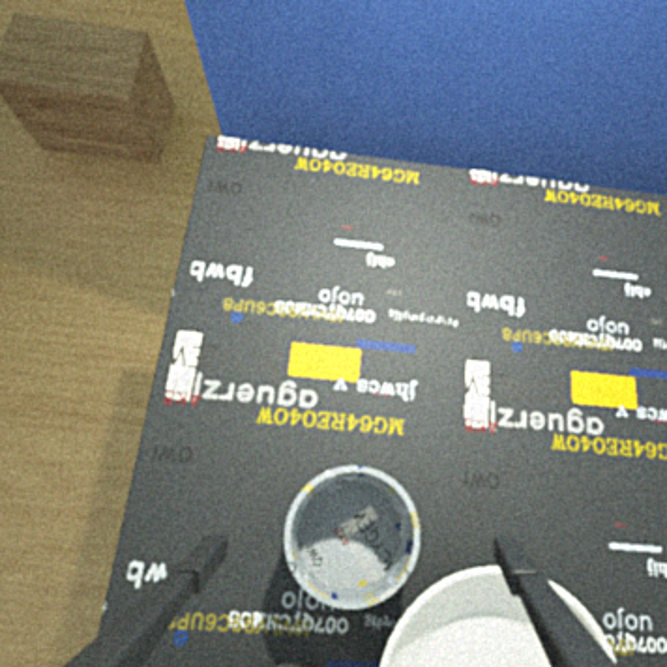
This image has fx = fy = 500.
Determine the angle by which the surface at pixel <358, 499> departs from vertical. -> about 90 degrees
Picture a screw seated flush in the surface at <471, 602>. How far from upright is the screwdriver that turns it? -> about 34 degrees
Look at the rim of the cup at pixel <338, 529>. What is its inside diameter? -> about 81 millimeters
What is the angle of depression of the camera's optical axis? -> about 69 degrees
